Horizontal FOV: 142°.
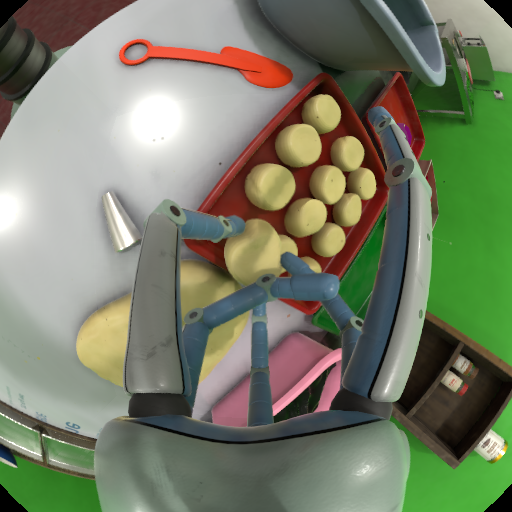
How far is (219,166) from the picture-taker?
0.664 feet

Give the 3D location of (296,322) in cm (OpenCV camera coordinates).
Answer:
(7.3, 12.1, 35.7)

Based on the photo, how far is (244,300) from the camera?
11.6 cm

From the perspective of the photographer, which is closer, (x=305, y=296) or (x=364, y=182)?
(x=305, y=296)

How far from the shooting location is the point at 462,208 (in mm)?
581

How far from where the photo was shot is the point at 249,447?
23 millimetres

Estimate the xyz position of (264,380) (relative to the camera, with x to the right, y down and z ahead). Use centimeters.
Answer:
(0.6, 8.4, 12.2)

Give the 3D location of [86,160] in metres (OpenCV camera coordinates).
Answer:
(-0.163, -0.092, 0.136)

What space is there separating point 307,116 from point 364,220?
0.668ft

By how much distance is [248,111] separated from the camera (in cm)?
19.0

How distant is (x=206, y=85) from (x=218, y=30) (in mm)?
85

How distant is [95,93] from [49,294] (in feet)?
0.738

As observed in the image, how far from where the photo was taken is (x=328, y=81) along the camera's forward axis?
18.5cm

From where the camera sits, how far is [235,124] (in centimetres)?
19.1

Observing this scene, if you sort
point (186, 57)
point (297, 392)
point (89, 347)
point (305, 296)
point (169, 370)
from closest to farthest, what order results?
point (169, 370), point (305, 296), point (186, 57), point (89, 347), point (297, 392)

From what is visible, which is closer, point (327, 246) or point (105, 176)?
point (105, 176)

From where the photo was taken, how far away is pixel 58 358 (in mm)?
174

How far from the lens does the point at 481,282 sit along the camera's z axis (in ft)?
1.403

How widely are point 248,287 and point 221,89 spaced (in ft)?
0.669

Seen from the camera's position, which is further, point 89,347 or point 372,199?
point 372,199

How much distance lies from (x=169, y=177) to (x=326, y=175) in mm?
178

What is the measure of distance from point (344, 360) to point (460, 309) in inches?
31.21

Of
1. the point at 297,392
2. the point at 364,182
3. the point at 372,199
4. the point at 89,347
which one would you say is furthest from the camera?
the point at 372,199
